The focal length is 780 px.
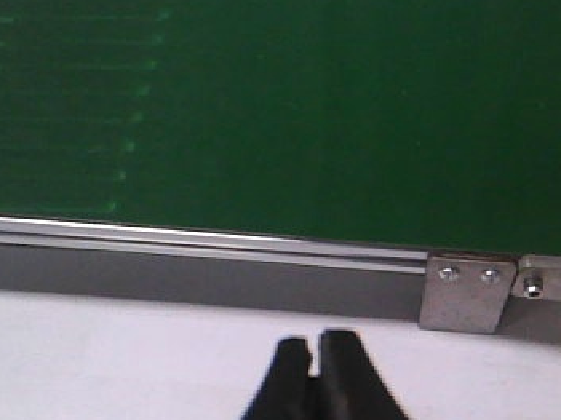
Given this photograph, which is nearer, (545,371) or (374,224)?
(374,224)

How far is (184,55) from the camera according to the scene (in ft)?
1.147

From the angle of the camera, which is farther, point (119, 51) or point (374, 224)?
point (119, 51)

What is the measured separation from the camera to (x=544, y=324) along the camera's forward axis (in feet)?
1.133

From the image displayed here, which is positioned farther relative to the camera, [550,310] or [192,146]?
[550,310]

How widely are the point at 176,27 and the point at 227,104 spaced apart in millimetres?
51

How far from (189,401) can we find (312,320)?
0.064 metres

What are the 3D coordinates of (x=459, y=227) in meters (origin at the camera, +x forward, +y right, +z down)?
(0.295, 0.068, 0.007)

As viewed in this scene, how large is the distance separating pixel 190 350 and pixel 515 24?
0.204m

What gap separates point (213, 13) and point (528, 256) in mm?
178

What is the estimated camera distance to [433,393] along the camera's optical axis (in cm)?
33.6

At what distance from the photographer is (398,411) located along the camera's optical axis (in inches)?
3.56

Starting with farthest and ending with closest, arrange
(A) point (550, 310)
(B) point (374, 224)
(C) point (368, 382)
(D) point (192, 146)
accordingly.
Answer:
(A) point (550, 310), (D) point (192, 146), (B) point (374, 224), (C) point (368, 382)

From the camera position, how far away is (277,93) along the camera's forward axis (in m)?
0.335

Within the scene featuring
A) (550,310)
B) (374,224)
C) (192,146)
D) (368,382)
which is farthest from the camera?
(550,310)

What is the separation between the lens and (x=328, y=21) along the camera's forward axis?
352 millimetres

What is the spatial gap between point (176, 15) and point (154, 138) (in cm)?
6.8

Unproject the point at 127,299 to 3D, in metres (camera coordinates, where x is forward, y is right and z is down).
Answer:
(0.372, -0.071, 0.041)

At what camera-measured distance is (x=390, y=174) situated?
310 mm

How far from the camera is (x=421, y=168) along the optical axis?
12.21 inches

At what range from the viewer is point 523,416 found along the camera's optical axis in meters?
0.328

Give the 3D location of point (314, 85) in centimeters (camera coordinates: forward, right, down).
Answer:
(33.5, 1.4, -5.3)

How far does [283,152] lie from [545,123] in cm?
10.7
